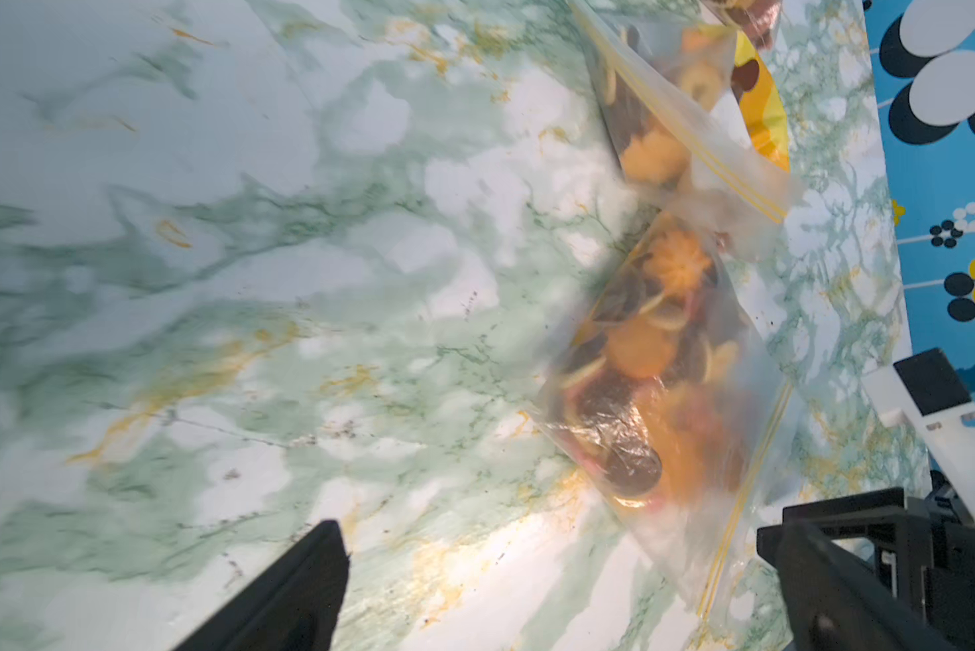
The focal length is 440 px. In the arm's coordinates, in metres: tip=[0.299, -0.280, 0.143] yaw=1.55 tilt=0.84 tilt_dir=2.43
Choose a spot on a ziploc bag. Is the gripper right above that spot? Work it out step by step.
Ziploc bag: pixel (671, 405)
Spot straight below the gripper: (386, 448)
Error right in the picture ~ 0.150 m
Error up in the picture ~ 0.012 m
Picture right, in the arm's axes = (cos(yaw), sin(yaw)) = (cos(1.55), sin(1.55)) = (0.021, 1.000)
Picture up, in the arm's axes = (-sin(yaw), cos(yaw)) = (-1.000, 0.021)
Move = error right * picture right + error up * picture up = 0.150 * (0.021, 1.000) + 0.012 * (-1.000, 0.021) = (-0.009, 0.150) m
Goal = tip + move = (0.299, -0.280) + (-0.009, 0.150) = (0.290, -0.130) m
Length of the move = sqrt((-0.009)**2 + 0.150**2) = 0.150 m
Lined up (within 0.02 m)? 0.150 >= 0.02, so no
